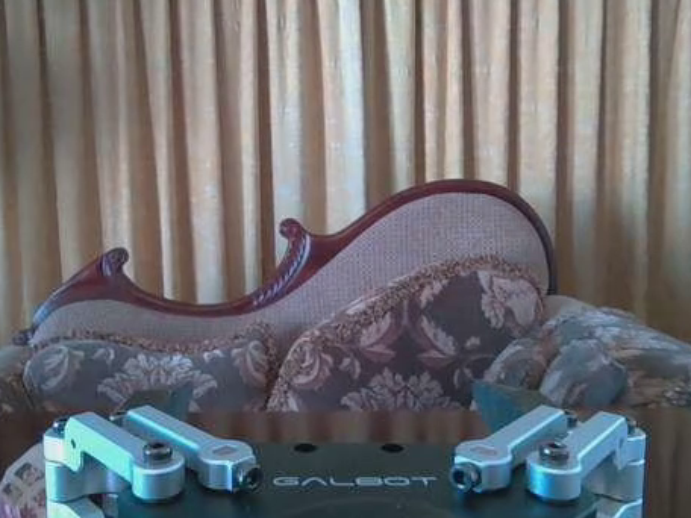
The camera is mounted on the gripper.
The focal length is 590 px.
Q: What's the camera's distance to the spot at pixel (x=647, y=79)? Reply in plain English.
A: Looking through the camera, the spot at pixel (x=647, y=79) is about 2.35 m away.
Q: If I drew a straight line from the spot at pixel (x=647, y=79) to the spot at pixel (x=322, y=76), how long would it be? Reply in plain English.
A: A straight line from the spot at pixel (x=647, y=79) to the spot at pixel (x=322, y=76) would be 1.26 m long.
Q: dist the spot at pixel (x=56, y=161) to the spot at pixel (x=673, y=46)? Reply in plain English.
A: In the real scene, the spot at pixel (x=56, y=161) and the spot at pixel (x=673, y=46) are separated by 2.48 m, point to point.
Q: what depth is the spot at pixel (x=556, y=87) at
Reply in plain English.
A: The spot at pixel (x=556, y=87) appears at a camera distance of 2.35 m.
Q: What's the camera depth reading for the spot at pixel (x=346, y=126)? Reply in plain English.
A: Along the camera's viewing axis, the spot at pixel (x=346, y=126) is 2.28 m out.
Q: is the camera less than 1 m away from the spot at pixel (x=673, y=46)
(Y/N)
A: N
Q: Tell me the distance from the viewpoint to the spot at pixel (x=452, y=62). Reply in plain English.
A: The spot at pixel (x=452, y=62) sits 2.34 m from the camera.
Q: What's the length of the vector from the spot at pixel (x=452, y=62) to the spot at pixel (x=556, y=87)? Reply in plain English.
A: The spot at pixel (x=452, y=62) and the spot at pixel (x=556, y=87) sit about 0.42 m from each other.
